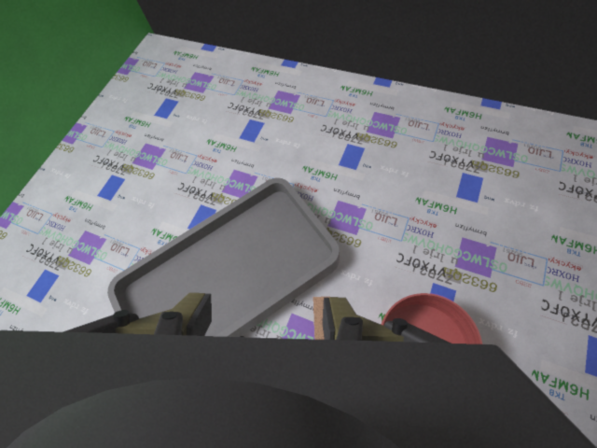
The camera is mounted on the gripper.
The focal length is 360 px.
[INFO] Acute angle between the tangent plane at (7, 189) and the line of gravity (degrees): 0 degrees
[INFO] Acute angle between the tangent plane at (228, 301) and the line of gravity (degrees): 90 degrees
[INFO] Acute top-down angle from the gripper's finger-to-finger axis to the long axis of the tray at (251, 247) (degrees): 35 degrees
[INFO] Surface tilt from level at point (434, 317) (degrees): 0 degrees
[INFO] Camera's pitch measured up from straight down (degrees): 26 degrees
